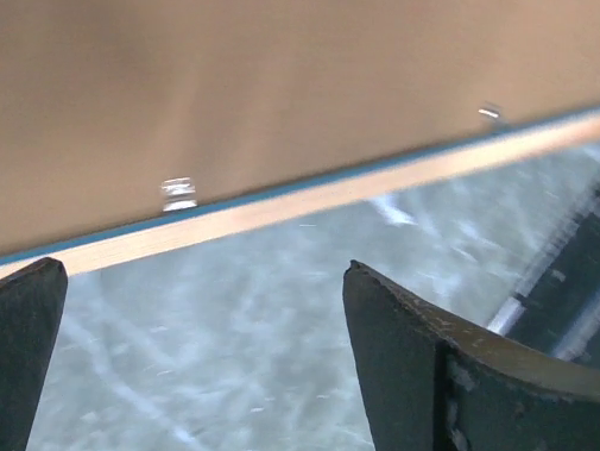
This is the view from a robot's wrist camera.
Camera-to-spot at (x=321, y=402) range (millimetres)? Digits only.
345
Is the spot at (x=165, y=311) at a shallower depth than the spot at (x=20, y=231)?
no
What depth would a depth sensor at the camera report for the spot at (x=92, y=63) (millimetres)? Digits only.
224
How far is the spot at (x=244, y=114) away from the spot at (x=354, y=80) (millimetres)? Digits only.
62
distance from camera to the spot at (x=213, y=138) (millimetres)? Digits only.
257
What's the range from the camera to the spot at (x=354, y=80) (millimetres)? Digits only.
275
